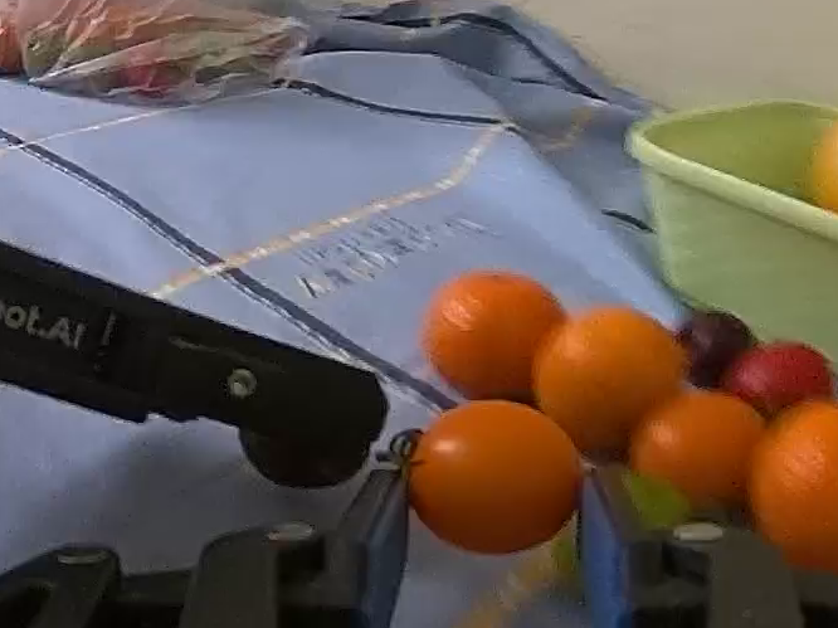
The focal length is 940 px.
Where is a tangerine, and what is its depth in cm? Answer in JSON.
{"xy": [493, 482], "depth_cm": 14.0}
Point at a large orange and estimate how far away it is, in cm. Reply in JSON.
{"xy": [836, 476], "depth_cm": 19.2}
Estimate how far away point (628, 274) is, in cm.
32.8
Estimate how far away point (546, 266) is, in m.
0.33
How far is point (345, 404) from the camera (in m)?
0.17
